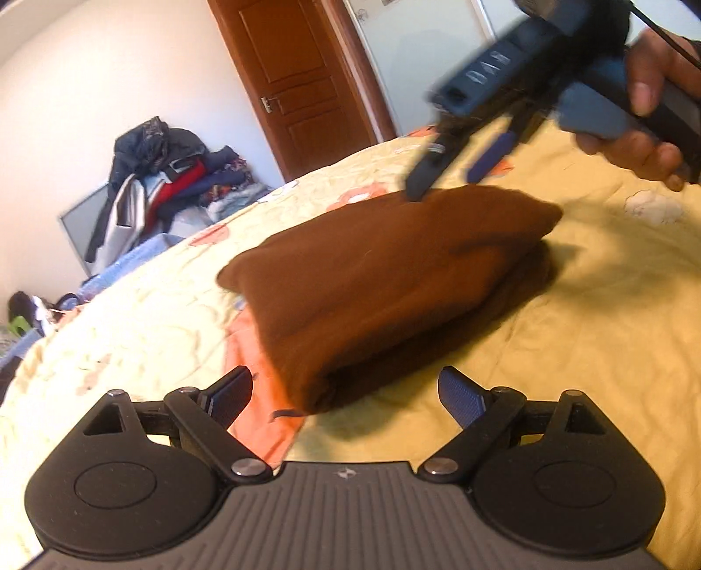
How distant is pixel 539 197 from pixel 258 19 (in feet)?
9.59

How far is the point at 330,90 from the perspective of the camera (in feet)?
8.08

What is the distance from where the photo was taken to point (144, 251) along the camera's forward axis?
91.1 cm

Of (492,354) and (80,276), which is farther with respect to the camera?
(80,276)

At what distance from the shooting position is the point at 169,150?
1.73m

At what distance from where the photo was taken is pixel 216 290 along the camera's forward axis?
0.36m

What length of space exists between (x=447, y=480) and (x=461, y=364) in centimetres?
11.1

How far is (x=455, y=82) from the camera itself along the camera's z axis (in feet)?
0.38

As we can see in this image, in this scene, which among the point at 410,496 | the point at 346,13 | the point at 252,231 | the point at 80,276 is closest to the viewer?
the point at 410,496

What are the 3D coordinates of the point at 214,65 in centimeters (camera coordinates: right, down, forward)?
(-108.2, -183.4, 200.5)

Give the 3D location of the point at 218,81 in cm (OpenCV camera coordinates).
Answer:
(-104.1, -169.4, 207.5)

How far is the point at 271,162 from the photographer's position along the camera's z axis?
249.9 cm

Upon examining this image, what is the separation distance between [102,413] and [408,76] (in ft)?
5.25

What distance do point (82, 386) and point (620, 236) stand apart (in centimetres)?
55.3

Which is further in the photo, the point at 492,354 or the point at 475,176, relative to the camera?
the point at 475,176

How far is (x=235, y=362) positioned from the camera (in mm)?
226

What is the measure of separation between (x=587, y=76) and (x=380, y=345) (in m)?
0.18

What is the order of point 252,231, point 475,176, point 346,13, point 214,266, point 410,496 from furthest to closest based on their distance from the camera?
point 346,13, point 252,231, point 214,266, point 475,176, point 410,496

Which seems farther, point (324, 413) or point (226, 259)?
point (226, 259)

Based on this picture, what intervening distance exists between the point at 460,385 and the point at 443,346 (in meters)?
0.06

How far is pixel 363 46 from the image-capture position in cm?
134.8

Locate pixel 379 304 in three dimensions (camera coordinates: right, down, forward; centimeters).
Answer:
(1.6, 0.6, 16.8)

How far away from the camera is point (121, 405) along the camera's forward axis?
0.249 ft
